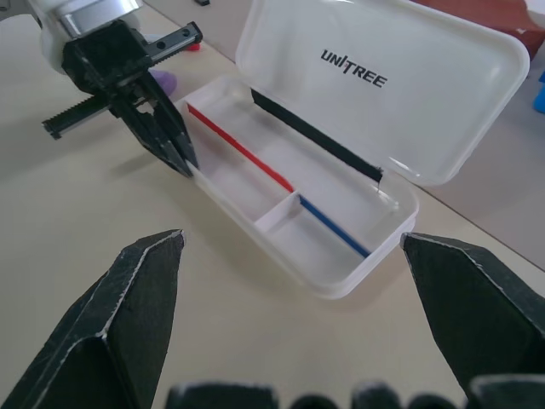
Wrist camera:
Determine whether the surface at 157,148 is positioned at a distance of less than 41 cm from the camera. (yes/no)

yes

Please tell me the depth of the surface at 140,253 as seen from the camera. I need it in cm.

7.3 cm

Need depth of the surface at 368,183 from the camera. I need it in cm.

25.0 cm

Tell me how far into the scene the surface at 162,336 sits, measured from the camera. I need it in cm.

8.1 cm

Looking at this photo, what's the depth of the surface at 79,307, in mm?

61 mm

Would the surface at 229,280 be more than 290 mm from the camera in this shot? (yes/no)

no

